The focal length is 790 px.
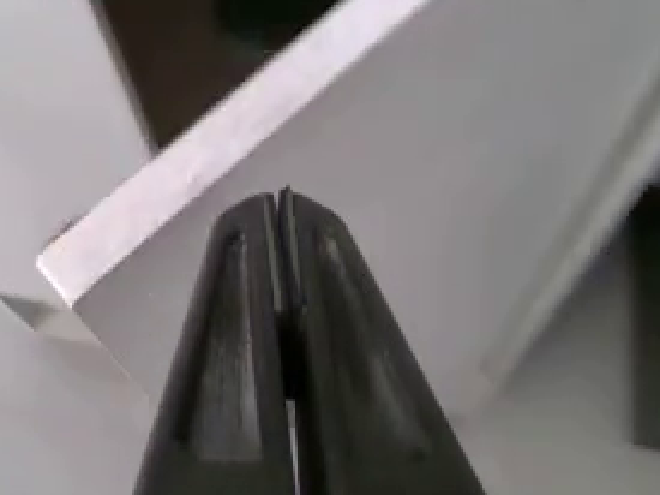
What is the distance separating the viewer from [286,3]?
42.7 centimetres

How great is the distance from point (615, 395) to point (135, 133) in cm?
72.0

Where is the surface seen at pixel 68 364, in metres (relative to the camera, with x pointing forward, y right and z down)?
(1.013, -0.352, 0.155)

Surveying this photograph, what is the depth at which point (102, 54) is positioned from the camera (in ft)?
1.400

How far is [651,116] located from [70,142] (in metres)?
0.352

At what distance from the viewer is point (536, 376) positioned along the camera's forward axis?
100.3cm

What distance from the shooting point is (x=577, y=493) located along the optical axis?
956 mm

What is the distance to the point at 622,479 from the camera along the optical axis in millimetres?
961

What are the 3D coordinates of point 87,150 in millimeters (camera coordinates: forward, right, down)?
(528, -169, -68)

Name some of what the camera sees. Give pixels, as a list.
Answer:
- open door (490, 97)

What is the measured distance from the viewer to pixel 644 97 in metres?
0.403

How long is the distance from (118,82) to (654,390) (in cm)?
69.5

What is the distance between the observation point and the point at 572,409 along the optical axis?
98.9 centimetres

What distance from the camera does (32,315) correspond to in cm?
96.8

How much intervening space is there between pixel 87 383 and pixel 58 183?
49.0 centimetres
